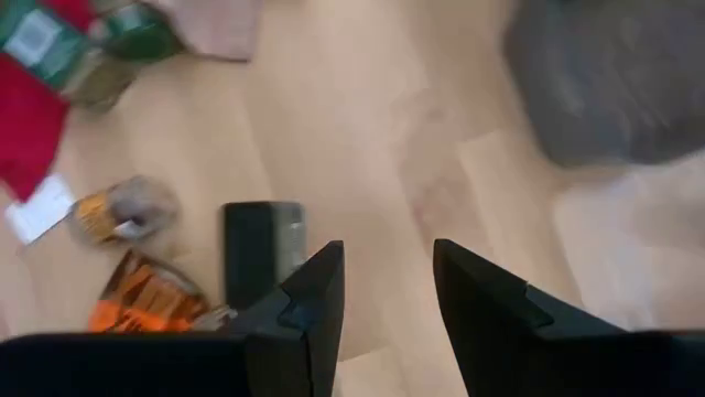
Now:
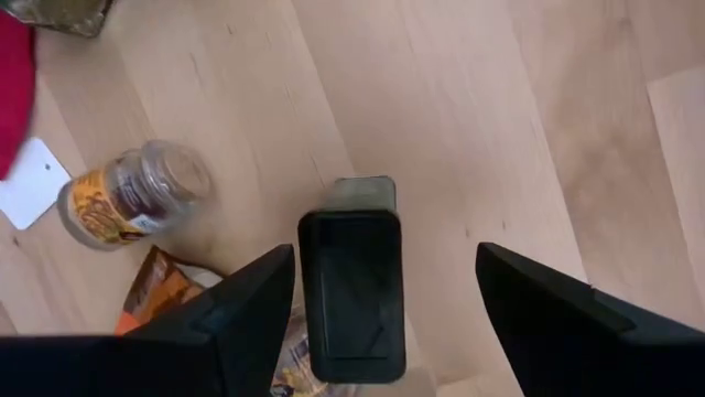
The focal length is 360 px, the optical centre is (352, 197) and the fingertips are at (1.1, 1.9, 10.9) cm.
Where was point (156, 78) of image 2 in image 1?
[147, 138]
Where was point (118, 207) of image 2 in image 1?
[111, 217]
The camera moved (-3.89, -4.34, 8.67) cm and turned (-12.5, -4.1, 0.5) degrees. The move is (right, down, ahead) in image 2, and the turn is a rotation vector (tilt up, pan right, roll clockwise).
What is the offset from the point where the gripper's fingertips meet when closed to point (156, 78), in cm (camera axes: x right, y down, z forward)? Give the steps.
In image 1: (147, 138)
Lens distortion: small
Without the rotation = (147, 138) rotated by (12.5, 4.1, -0.5) degrees = (168, 59)
Disparity in y = 59 - 78 = -19 px
Pixels from centre = 59 - 197 = -138 px
Depth = (focal length × move down - pixels from centre × move ahead) / disparity = (360 × (-4.34) - (-138) × 8.67) / (-19) = (-1562.4 - (-1196.46)) / (-19) = -365.94 / (-19) = 19.3 cm
Right of the camera = (x - centre x) × depth / focal length = (156 - 352) × 19.3 / 360 = -10.5 cm
Down from the camera = (y - centre y) × depth / focal length = (78 - 197) × 19.3 / 360 = -6.4 cm
Offset = (right, down, depth) - fingertips = (-10.5, -6.4, 19.3) - (1.1, 1.9, 10.9) = (-11.6, -8.3, 8.4) cm
Between the fingers? no
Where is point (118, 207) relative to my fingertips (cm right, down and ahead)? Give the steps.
In image 1: (111, 217)
Lens distortion: small
Without the rotation = (111, 217) rotated by (12.5, 4.1, -0.5) degrees = (144, 141)
Disparity in y = 141 - 207 = -66 px
Pixels from centre = 141 - 197 = -56 px
Depth = (focal length × move down - pixels from centre × move ahead) / disparity = (360 × (-4.34) - (-56) × 8.67) / (-66) = (-1562.4 - (-485.52)) / (-66) = -1076.88 / (-66) = 16.3 cm
Right of the camera = (x - centre x) × depth / focal length = (118 - 352) × 16.3 / 360 = -10.6 cm
Down from the camera = (y - centre y) × depth / focal length = (207 - 197) × 16.3 / 360 = 0.5 cm
Offset = (right, down, depth) - fingertips = (-10.6, 0.5, 16.3) - (1.1, 1.9, 10.9) = (-11.7, -1.4, 5.4) cm
Between the fingers? no
